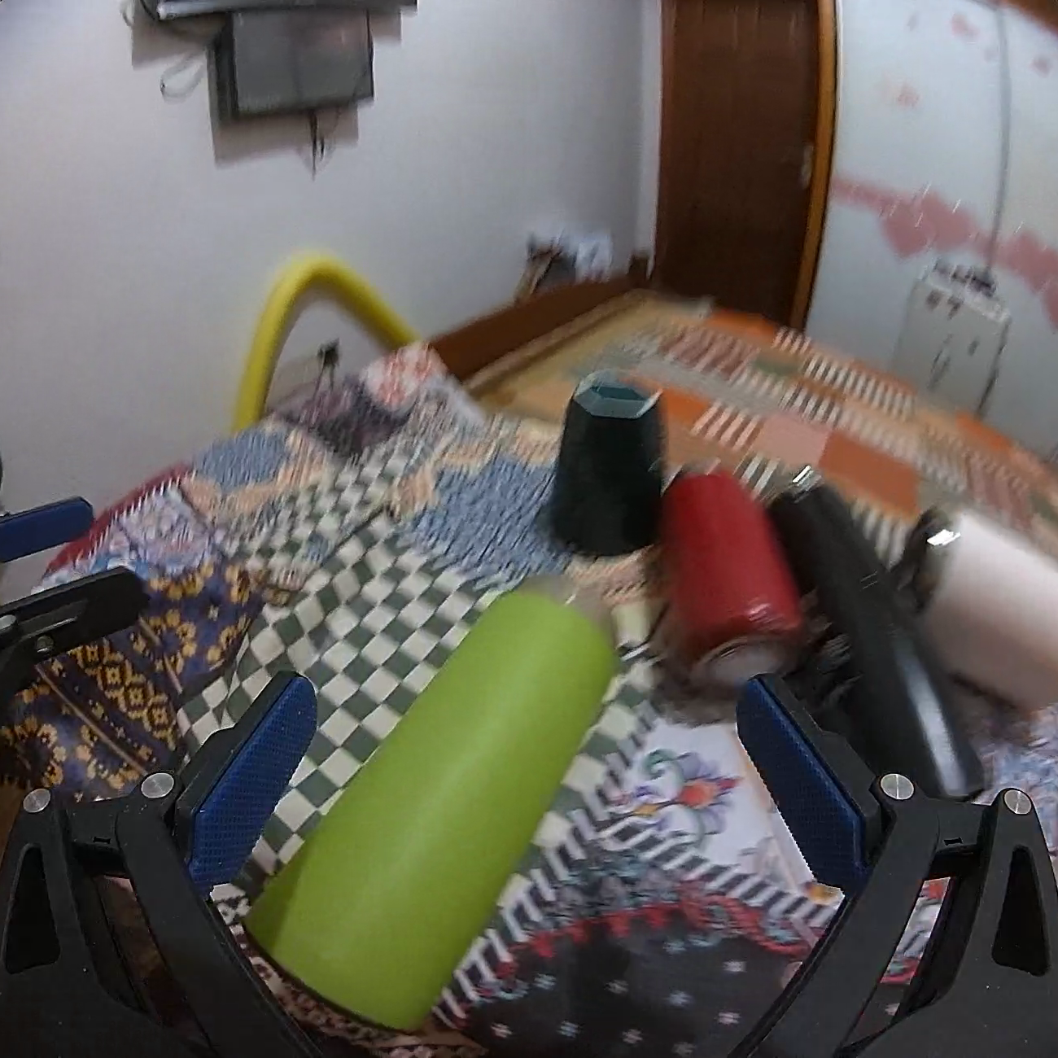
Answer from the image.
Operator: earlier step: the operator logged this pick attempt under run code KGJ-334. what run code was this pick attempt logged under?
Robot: KGJ-334
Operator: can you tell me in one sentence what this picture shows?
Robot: a gripper with blue pads is over a patchwork-patterned cloth with several cylinder-like objects on it, in a room with a brown door and pale walls.
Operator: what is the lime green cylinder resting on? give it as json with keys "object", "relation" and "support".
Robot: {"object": "lime green cylinder", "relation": "on", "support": "patchwork-patterned cloth"}
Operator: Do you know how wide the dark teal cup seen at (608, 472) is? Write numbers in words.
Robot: Six centimetres
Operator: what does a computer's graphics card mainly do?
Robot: it renders the images and video that get shown on the screen.
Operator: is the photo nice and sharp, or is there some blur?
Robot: it's somewhat blurry, especially around the objects and the background.
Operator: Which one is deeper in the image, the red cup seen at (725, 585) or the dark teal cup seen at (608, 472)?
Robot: The dark teal cup
